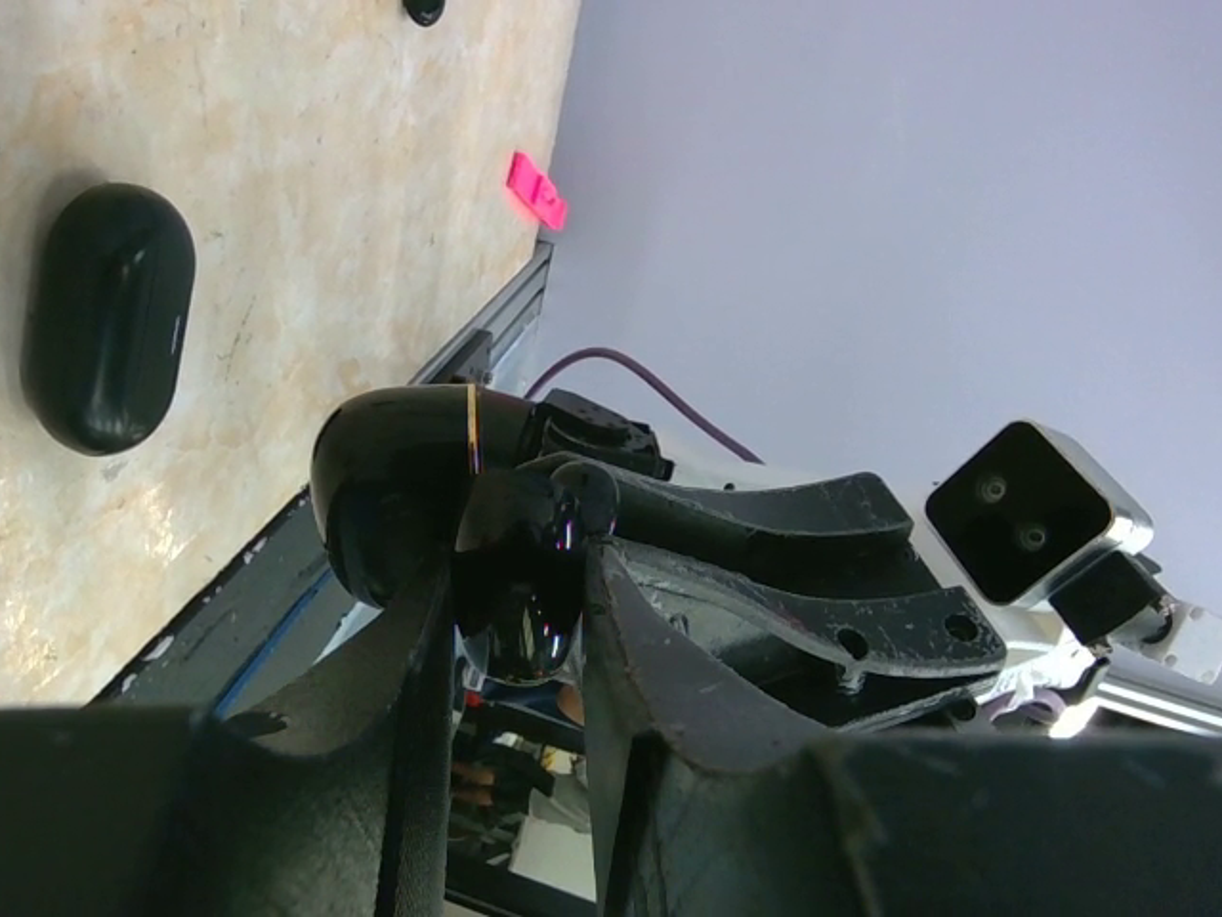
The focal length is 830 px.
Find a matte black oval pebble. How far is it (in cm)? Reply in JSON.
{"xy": [107, 325], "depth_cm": 18.9}
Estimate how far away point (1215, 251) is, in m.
0.649
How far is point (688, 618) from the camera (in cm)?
17.3
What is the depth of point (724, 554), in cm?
19.9
